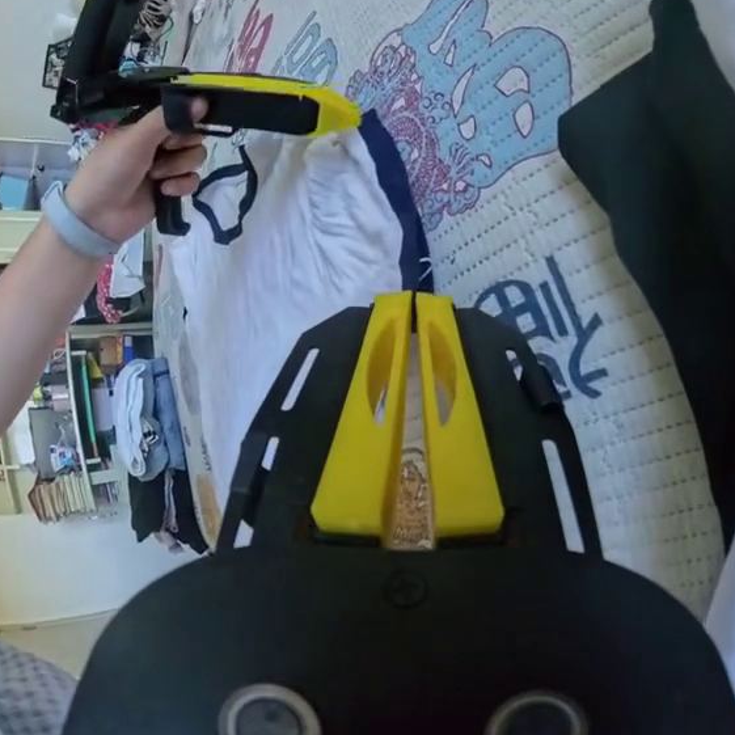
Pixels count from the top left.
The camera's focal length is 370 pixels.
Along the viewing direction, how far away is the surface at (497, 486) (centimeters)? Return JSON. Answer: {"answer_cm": 6.6}
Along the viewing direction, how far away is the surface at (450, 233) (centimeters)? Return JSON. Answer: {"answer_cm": 15.8}
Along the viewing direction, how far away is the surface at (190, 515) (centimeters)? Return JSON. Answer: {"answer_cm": 73.1}
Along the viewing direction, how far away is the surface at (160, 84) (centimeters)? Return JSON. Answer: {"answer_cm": 15.8}
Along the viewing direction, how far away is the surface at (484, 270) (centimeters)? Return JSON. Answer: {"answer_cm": 14.8}
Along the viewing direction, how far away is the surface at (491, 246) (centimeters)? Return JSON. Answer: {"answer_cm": 14.4}
